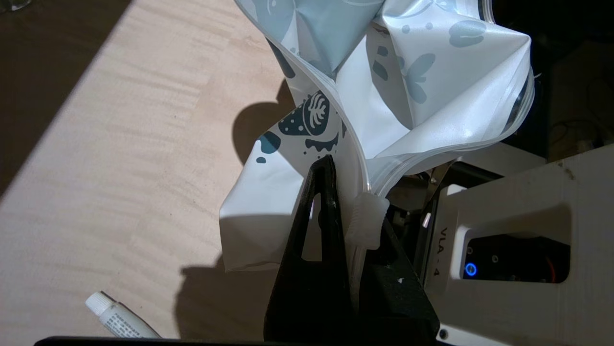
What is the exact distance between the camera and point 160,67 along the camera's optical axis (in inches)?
9.19

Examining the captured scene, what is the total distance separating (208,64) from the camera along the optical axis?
9.54 inches

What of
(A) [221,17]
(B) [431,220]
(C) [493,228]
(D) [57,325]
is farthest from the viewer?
(B) [431,220]

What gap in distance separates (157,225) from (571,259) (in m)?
0.289

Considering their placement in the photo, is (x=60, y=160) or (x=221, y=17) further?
(x=221, y=17)

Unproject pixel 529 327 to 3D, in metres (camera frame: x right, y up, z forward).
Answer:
(0.171, -0.114, 0.235)

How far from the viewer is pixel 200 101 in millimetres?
233

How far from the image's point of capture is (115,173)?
0.681 ft

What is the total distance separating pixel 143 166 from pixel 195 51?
9.9 centimetres

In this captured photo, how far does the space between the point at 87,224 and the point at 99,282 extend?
0.037 m

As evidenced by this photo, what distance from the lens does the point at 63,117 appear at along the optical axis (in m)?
0.210

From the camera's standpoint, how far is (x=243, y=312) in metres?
0.203

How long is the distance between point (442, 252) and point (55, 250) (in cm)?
37.6

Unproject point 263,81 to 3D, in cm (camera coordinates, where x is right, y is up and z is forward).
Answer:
(-3.3, 7.6, 24.9)

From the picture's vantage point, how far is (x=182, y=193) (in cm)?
21.3

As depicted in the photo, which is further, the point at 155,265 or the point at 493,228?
the point at 493,228

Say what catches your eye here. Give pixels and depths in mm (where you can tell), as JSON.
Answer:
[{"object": "small white tube", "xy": [120, 319], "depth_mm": 178}, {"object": "white zip slider", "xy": [367, 221]}]

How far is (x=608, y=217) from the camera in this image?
205 millimetres
